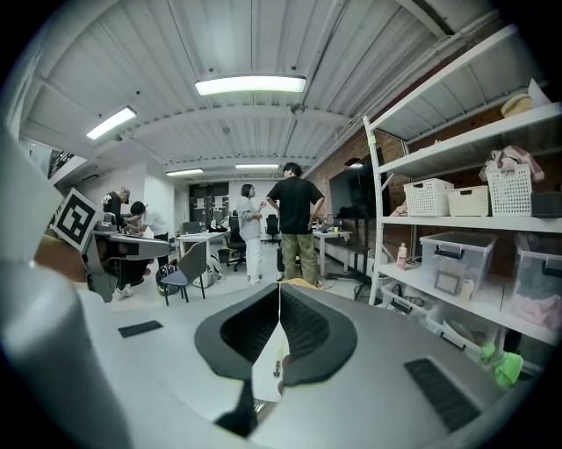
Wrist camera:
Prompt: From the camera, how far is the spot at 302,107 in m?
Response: about 1.37 m

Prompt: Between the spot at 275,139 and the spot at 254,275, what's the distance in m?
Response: about 2.92 m

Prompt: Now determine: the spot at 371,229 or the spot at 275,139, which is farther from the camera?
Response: the spot at 275,139

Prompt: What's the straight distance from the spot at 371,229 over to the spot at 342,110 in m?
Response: about 2.07 m

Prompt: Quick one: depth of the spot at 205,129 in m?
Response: about 2.12 m

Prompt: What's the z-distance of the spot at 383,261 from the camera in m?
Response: about 1.59 m

